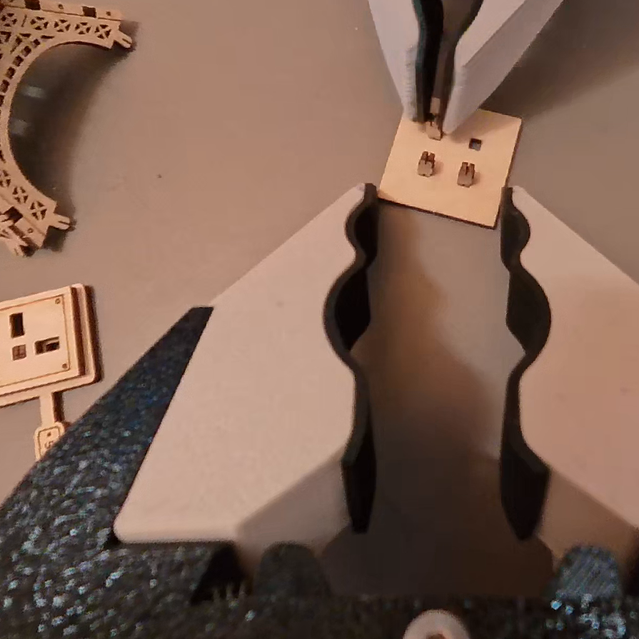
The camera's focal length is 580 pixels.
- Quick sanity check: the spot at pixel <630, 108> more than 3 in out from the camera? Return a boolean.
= true
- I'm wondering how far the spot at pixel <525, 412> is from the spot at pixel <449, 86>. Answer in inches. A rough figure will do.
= 3
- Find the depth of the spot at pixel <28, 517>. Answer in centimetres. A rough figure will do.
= 8
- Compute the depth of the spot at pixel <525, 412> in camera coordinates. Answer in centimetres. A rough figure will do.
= 7
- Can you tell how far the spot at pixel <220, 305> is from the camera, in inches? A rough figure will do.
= 4
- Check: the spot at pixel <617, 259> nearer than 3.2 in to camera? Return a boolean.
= false
